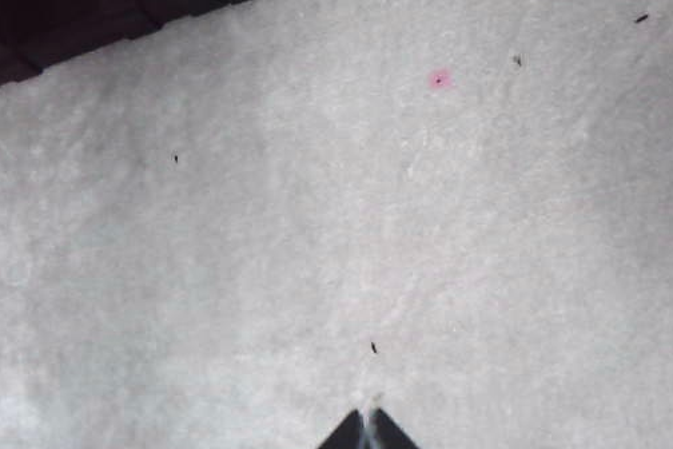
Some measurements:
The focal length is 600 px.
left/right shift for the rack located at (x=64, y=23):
Left by 0.18m
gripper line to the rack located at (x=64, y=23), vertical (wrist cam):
Up by 0.10m
